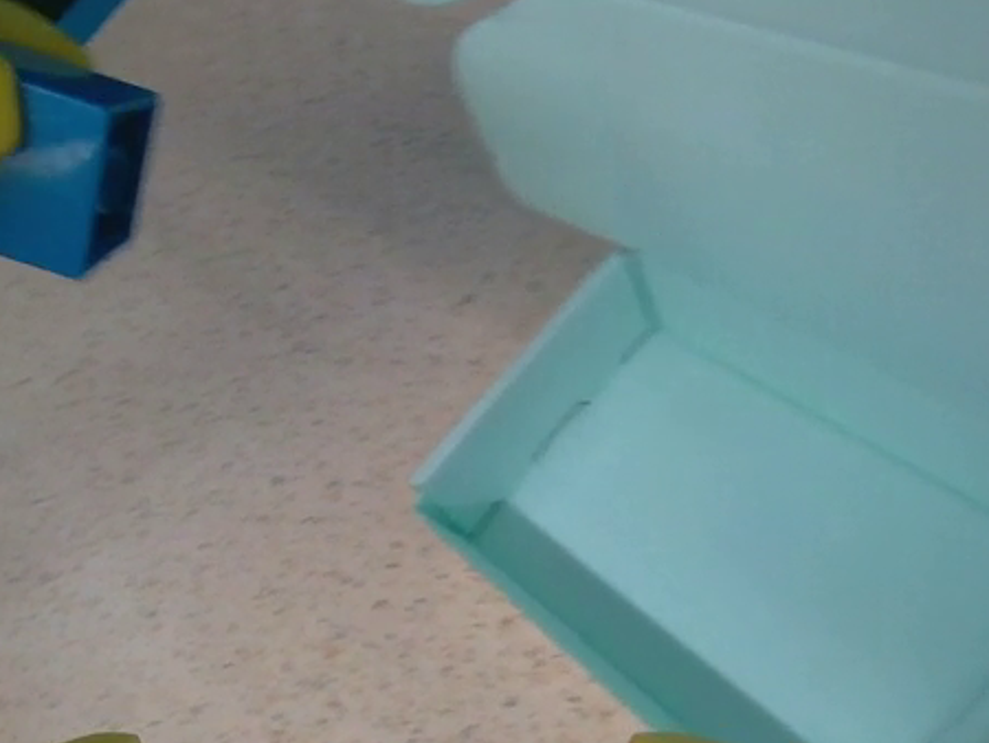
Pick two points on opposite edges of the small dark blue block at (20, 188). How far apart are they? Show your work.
Physical size ≈ 3.4 cm
Endpoints: (0, 253), (57, 72)
Size in pixels = √((57 - 0)² + (253 - 72)²) = 190 px
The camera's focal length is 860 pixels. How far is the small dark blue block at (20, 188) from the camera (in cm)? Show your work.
Distance from the camera = focal length · physical size / size in pixels = 860 · 3.4 / 190 = 15.4 cm
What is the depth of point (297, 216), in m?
0.408
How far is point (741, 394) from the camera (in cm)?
27.5
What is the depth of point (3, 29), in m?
0.169
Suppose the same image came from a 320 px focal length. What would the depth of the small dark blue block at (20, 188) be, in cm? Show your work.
Distance from the camera = focal length · physical size / size in pixels = 320 · 3.4 / 190 = 5.7 cm
